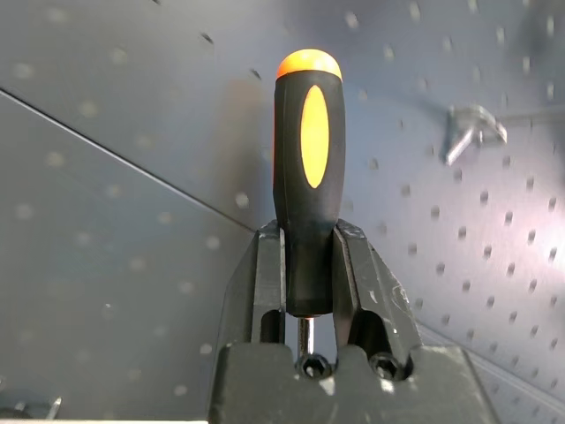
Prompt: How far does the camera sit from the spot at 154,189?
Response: ~151 mm.

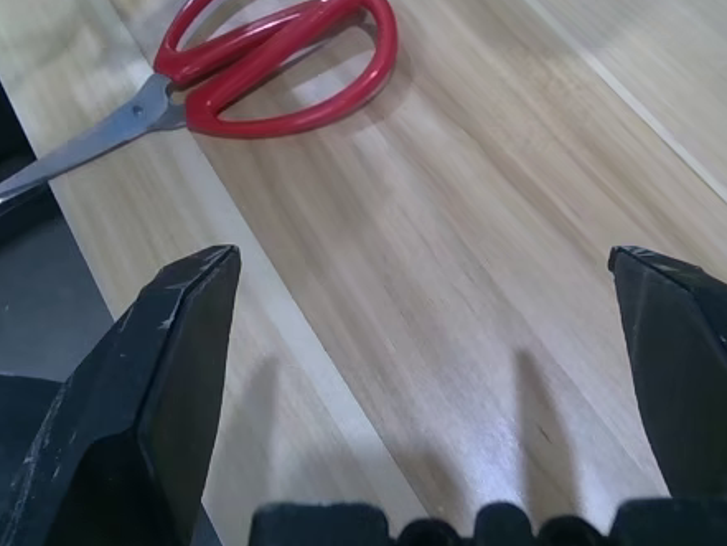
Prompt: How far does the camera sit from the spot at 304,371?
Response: ~198 mm.

